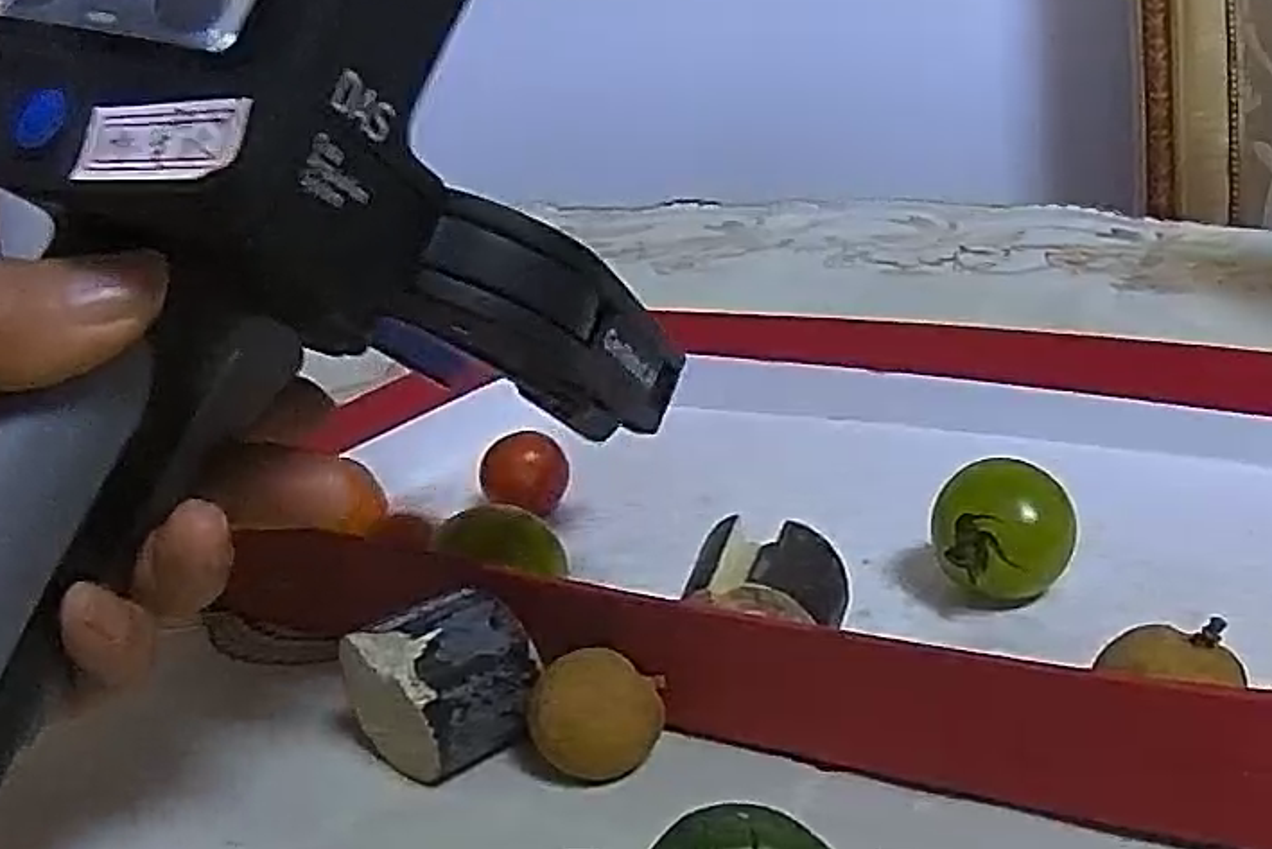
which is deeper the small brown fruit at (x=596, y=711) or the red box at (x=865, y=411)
The red box.
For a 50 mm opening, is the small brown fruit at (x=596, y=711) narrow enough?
Yes.
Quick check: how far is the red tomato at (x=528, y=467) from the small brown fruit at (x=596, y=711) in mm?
Approximately 138 mm.
